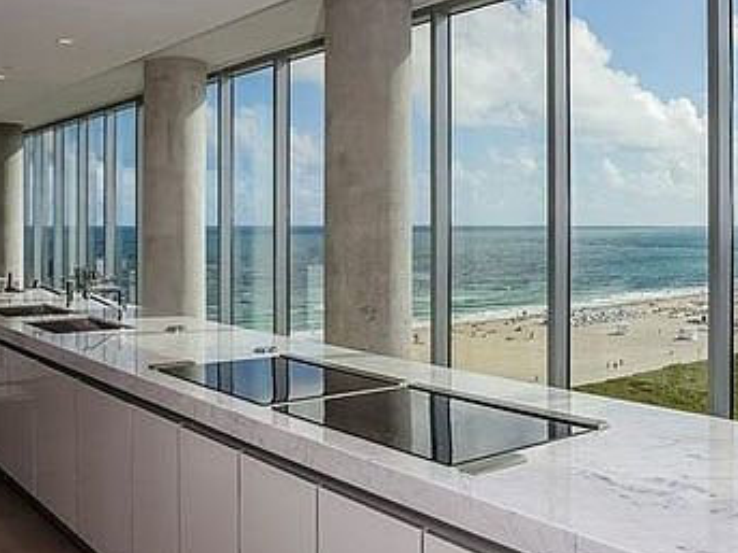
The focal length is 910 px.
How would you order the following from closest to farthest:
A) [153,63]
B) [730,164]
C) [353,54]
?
[730,164], [353,54], [153,63]

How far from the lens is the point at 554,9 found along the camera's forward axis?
5201mm

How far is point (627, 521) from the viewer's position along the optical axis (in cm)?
164

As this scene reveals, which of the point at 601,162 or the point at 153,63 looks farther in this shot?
the point at 153,63

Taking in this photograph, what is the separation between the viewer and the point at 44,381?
417 cm

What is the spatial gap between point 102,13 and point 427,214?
240 cm

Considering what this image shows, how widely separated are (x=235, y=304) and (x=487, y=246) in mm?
3223

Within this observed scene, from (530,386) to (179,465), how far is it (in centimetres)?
114

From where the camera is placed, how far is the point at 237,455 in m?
2.63

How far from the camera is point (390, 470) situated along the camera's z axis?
2005mm

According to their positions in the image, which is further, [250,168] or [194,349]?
[250,168]

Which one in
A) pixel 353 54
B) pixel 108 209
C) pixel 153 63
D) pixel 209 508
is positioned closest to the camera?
pixel 209 508

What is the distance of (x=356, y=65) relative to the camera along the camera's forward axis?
544 centimetres

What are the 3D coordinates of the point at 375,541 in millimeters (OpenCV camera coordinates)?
(14, 590, 2082)

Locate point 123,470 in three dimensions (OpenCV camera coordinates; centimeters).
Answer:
(-90, 70, 338)

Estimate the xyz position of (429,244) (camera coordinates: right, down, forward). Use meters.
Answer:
(0.40, -0.22, 6.10)

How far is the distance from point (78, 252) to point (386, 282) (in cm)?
737

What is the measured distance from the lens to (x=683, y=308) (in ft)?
15.2

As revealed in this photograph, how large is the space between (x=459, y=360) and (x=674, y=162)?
1.98 m

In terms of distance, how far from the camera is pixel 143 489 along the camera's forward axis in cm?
323

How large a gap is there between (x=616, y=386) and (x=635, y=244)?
784mm

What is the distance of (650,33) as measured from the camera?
4775 millimetres

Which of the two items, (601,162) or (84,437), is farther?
(601,162)
